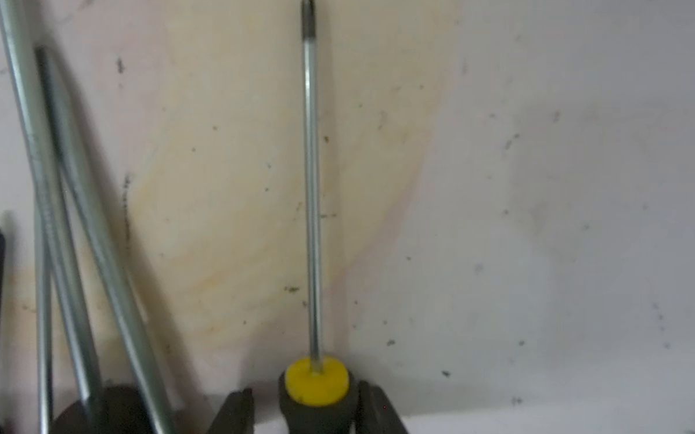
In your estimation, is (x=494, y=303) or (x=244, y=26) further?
(x=494, y=303)

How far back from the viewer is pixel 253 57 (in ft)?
0.25

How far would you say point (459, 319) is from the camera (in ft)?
0.32

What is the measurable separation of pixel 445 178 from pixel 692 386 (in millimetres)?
78

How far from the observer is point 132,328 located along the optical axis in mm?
86

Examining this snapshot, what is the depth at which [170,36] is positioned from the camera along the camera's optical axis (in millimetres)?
74

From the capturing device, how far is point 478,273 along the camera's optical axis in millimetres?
94

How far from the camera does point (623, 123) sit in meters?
0.09

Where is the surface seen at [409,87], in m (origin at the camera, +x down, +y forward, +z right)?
(-0.025, 0.082, 0.012)

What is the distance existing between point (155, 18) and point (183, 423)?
90mm

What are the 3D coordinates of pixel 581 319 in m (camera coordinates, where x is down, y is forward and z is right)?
(0.022, 0.100, 0.053)

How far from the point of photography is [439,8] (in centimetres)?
7.9

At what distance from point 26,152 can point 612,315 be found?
0.444 ft

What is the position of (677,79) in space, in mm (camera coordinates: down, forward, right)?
(-26, 87, 66)

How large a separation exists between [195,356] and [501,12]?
0.10 meters

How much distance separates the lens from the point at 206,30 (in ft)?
0.25

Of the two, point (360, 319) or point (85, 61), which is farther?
point (360, 319)

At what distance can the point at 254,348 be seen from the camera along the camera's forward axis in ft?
0.31

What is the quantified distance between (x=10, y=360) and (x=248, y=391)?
6.0cm
